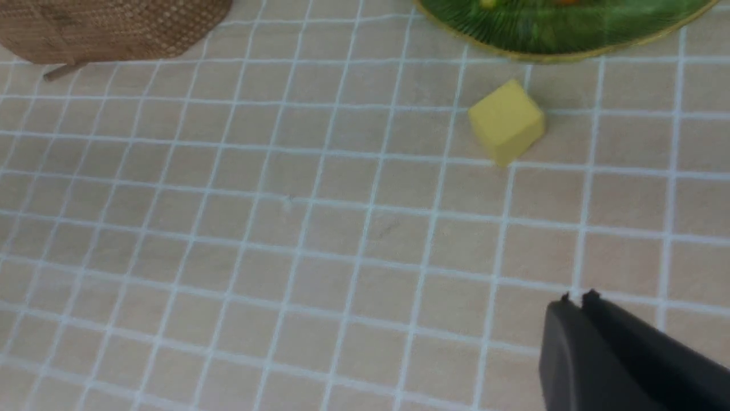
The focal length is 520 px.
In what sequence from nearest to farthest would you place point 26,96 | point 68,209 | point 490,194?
point 490,194 < point 68,209 < point 26,96

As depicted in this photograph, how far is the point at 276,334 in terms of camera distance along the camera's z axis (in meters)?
0.368

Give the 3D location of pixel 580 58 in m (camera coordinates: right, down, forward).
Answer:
(0.137, -0.105, 0.350)

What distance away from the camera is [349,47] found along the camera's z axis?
429 mm

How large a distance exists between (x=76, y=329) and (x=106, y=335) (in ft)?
0.106

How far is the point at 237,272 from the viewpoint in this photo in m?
0.394

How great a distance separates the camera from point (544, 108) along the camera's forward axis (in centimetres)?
36.3

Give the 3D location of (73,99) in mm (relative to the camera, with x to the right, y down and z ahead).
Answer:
(-296, -113, 510)

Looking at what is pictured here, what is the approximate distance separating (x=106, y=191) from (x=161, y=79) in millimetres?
115

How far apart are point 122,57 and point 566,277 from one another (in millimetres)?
445

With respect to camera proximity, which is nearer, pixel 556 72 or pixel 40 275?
pixel 556 72

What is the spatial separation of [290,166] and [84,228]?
0.642 ft

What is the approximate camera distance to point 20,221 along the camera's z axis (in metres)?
0.477

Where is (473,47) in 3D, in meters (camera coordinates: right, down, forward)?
(0.074, -0.128, 0.395)

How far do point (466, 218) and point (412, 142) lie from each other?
0.239 ft

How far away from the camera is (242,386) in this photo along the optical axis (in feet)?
1.187

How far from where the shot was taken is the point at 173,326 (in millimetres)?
393

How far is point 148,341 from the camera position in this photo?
1.297 feet

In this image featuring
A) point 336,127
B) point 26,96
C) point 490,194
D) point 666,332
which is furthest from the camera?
point 26,96

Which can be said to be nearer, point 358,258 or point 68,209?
point 358,258

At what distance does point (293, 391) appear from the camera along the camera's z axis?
1.149 ft

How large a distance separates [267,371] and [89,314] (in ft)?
0.555
